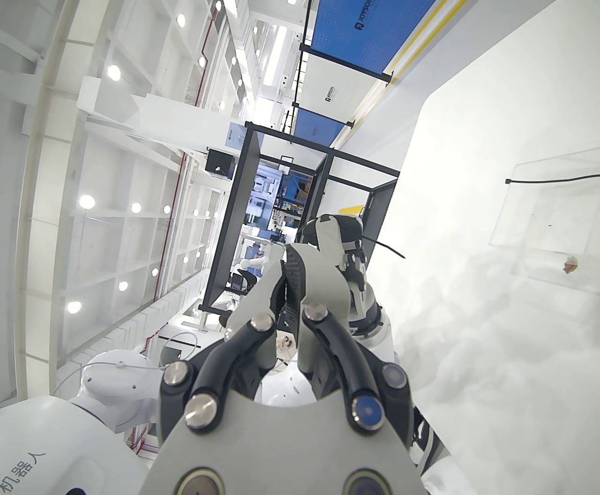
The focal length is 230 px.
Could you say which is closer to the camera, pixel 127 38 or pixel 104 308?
pixel 127 38

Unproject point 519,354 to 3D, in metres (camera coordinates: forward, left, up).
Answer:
(0.214, -0.237, -0.116)

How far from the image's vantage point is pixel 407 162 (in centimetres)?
55.6

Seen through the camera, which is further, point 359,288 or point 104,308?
point 104,308

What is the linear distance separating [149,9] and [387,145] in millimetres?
3394

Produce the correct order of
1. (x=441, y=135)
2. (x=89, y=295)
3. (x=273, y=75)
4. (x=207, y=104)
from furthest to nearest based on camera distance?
(x=273, y=75)
(x=207, y=104)
(x=89, y=295)
(x=441, y=135)

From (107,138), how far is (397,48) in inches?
134.05

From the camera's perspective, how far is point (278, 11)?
150.46 inches

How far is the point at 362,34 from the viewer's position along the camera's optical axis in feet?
7.438

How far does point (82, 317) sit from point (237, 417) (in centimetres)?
398.1

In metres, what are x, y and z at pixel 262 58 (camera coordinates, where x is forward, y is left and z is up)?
(4.877, 0.653, 4.079)

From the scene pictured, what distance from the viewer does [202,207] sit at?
5.140m

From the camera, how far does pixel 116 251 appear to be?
3.241 m

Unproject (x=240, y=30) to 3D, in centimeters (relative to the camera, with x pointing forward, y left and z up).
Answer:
(399.1, 95.0, 392.9)

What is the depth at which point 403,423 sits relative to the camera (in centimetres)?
5.9

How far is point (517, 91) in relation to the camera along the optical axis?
287mm

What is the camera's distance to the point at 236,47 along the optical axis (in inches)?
173.74

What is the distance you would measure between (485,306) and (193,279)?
554.8 cm

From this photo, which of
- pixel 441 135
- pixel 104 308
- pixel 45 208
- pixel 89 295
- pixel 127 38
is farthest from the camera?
pixel 104 308

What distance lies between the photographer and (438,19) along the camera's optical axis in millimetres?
1787

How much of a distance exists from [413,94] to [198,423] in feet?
8.960

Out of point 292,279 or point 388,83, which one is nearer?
point 292,279

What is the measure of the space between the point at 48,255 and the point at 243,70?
4.987 metres
